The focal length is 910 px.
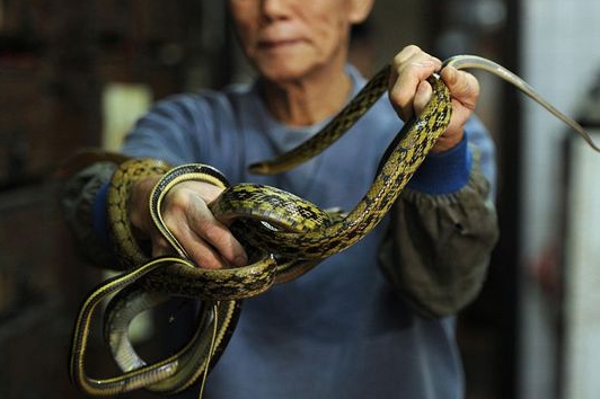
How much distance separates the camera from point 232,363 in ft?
4.31

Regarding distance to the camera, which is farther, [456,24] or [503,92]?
[456,24]

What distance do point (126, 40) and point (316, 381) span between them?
2502 millimetres

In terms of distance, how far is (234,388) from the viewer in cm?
132

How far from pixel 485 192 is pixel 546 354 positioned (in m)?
2.76

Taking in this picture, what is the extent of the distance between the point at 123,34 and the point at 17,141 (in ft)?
3.35

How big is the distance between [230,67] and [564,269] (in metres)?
1.95

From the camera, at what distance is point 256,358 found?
1324 millimetres

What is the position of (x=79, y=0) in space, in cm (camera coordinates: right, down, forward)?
(-74, -67, 304)

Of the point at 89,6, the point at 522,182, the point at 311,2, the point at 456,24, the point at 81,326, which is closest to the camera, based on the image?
the point at 81,326

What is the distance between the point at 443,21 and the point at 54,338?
5238 mm

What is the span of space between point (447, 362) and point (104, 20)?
226cm

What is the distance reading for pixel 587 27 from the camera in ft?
11.9

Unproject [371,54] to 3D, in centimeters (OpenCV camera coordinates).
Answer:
(22, -45, 286)

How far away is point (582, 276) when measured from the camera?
314 centimetres

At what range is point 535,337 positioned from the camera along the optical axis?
3743 millimetres

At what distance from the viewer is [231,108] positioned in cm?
147

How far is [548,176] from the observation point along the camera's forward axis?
147 inches

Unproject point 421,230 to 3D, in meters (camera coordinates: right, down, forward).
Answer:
(0.16, 0.04, 1.18)

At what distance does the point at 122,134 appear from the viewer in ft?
11.3

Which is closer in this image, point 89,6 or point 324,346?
point 324,346

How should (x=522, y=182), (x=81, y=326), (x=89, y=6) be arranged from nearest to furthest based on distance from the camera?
(x=81, y=326) → (x=89, y=6) → (x=522, y=182)

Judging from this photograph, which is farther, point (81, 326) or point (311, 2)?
point (311, 2)
